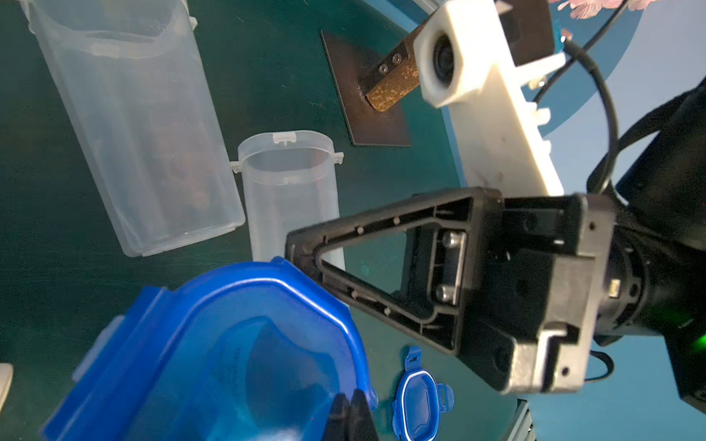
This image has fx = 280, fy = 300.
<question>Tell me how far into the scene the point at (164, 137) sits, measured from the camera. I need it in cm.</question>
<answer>about 14.5 cm</answer>
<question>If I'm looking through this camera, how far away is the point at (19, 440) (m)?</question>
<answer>about 0.127 m</answer>
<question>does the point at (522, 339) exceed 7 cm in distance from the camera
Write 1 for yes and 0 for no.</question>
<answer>1</answer>
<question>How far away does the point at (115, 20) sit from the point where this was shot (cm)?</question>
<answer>about 13.8 cm</answer>
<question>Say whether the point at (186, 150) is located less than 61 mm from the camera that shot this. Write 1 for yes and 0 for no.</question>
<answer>0</answer>
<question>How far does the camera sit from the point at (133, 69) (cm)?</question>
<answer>about 14.1 cm</answer>
